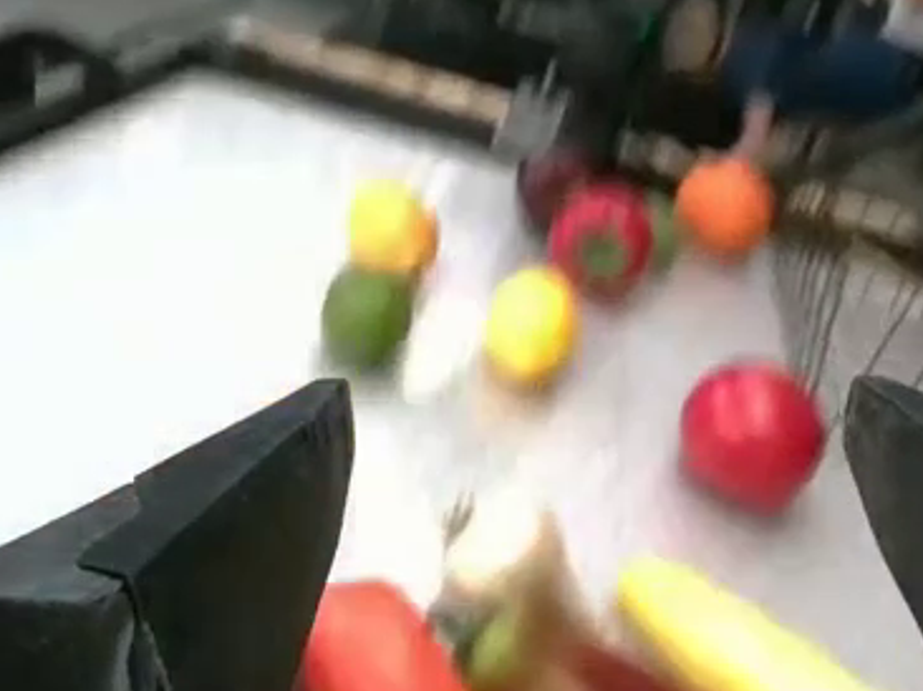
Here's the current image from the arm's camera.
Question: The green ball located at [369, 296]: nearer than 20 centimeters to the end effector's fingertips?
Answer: No.

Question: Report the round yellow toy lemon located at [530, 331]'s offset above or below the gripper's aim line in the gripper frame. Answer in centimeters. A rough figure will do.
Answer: Down by 12 centimeters.

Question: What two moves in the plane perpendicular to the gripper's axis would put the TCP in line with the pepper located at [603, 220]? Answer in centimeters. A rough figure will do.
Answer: Right by 4 centimeters and down by 9 centimeters.

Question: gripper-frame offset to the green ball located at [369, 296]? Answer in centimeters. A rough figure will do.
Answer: Left by 9 centimeters, down by 9 centimeters and forward by 29 centimeters.

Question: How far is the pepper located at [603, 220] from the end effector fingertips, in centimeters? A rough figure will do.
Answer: Around 42 centimeters.

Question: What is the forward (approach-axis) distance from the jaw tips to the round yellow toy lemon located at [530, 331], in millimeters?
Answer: Around 298 millimeters.

